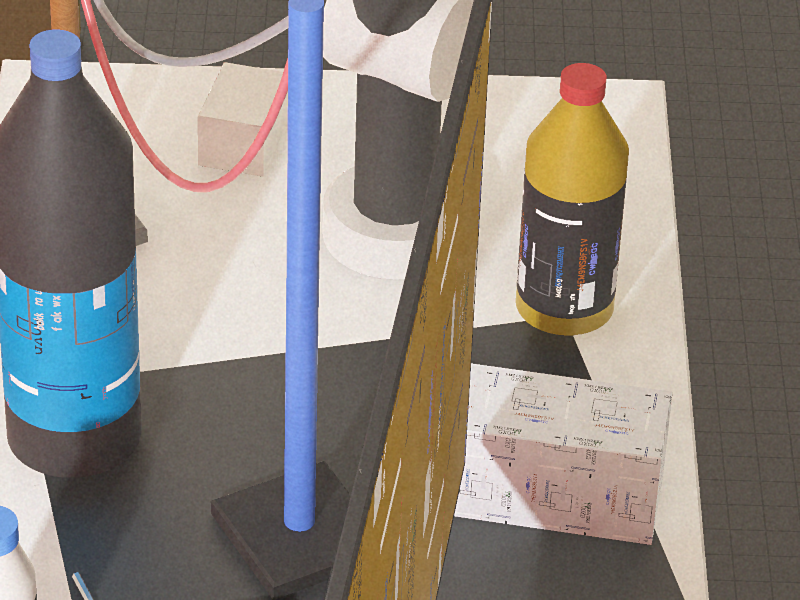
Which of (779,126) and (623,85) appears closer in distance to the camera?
(623,85)

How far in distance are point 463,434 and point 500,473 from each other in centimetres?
11.5

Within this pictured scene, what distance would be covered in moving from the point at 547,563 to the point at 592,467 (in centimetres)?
7.0

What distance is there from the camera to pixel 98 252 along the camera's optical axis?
1.925 metres

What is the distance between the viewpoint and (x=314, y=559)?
196.5 cm

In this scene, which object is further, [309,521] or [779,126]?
[779,126]

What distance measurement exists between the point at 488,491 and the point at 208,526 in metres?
0.179

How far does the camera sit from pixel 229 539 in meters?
1.998

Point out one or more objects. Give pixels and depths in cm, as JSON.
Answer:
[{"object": "box", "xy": [564, 454], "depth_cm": 196.8}]

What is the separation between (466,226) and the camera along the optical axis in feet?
5.633

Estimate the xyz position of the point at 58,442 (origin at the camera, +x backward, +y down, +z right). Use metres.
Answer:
(-2.017, 0.091, -0.218)

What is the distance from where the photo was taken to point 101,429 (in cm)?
201.7

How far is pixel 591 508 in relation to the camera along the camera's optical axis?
1.994 meters

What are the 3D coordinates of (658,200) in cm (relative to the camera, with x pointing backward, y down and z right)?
(-227.7, -7.2, 18.6)

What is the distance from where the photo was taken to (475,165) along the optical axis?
67.95 inches

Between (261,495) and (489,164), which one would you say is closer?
(261,495)

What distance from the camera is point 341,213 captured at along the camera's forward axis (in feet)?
7.213

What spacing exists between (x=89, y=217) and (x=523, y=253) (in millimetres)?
360
